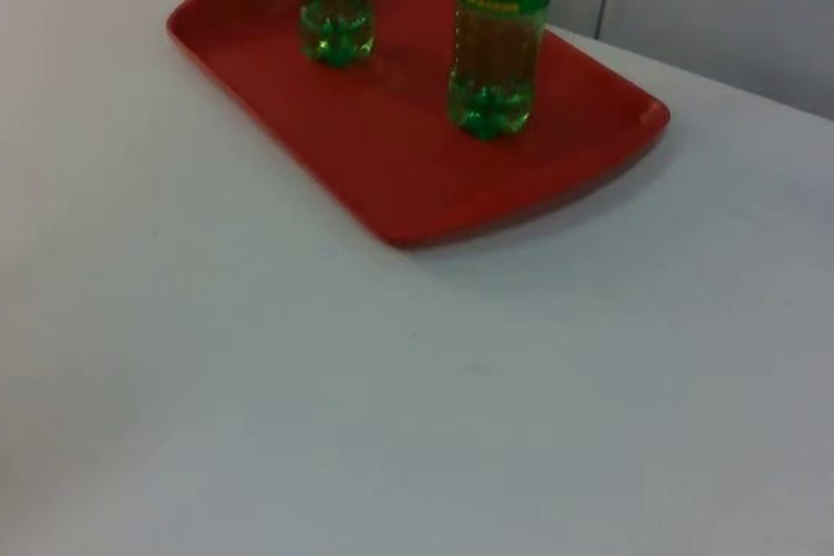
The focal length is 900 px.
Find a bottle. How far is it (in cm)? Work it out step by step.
Location: (498, 33)
Edge pixels: (453, 63), (534, 71)
Size in pixels = sqrt((534 - 453)^2 + (71 - 63)^2) = 81 px
True size ≈ 5.6 cm
Depth = focal length * true size / size in pixels = 900 * 5.6 / 81 = 62.2 cm
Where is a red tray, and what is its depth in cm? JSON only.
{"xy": [366, 126], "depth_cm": 67.2}
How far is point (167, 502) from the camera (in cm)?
46.2
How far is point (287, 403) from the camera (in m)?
0.504
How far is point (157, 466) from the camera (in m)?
0.477
